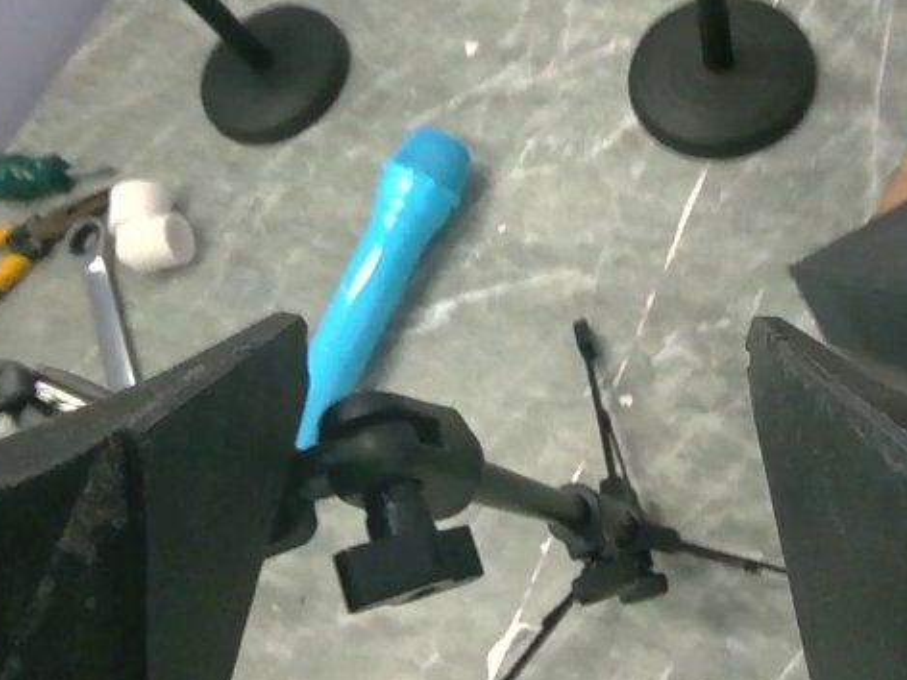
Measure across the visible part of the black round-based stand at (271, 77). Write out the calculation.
True size: about 10.8 cm
Endpoints: (219, 131), (330, 19)
Size in the image = sqrt((330 - 219)^2 + (131 - 19)^2) = 158 px
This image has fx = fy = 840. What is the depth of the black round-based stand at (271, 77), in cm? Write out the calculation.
Distance from the camera = focal length * true size / size in the image = 840 * 10.8 / 158 = 57.4 cm
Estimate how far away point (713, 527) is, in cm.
40.6
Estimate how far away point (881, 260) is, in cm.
31.7
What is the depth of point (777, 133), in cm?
47.3
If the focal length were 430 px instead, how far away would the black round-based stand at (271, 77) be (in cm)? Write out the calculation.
Distance from the camera = focal length * true size / size in the image = 430 * 10.8 / 158 = 29.4 cm
